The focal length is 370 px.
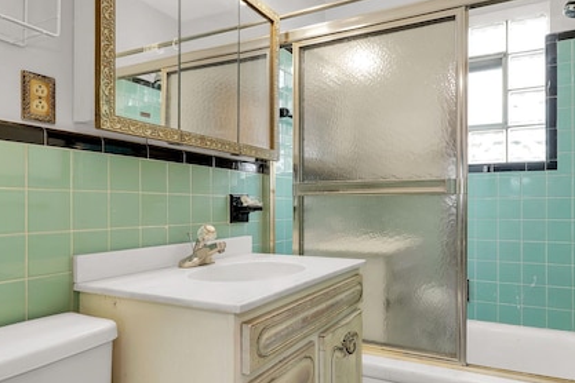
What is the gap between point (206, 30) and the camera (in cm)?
146

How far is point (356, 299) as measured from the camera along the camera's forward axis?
135 centimetres

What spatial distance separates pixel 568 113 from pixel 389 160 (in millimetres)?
1355

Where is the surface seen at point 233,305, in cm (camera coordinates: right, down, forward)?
(-11, 24, 80)

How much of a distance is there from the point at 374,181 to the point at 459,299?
0.64 m

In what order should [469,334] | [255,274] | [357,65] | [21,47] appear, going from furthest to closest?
[469,334], [357,65], [255,274], [21,47]

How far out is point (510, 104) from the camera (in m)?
2.42

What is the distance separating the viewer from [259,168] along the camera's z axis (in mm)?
1867

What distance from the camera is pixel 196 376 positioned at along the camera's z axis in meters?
0.86

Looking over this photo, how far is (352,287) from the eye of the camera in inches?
52.4

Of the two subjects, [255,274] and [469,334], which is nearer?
[255,274]

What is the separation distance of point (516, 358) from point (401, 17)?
2.01 meters

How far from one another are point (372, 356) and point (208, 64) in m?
1.43

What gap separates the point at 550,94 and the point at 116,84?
2436mm

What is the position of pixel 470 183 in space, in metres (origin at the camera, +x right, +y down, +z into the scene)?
(1.26, -0.05, 2.47)

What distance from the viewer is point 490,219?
94.1 inches

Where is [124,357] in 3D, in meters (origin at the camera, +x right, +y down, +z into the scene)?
(-0.41, 0.42, 0.97)

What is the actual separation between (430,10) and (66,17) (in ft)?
4.54

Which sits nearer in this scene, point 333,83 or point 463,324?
point 463,324

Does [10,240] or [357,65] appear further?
[357,65]

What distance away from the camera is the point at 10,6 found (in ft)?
3.17

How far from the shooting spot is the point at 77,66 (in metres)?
1.09

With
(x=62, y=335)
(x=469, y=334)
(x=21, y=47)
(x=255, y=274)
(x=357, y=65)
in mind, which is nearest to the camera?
(x=62, y=335)
